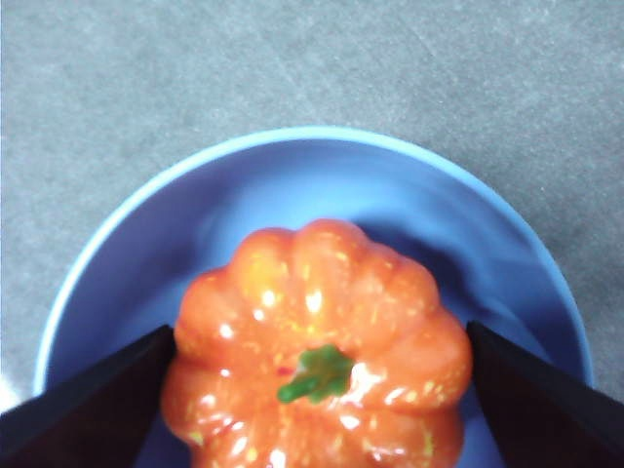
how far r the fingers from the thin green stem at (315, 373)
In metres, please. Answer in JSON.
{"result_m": 0.031}
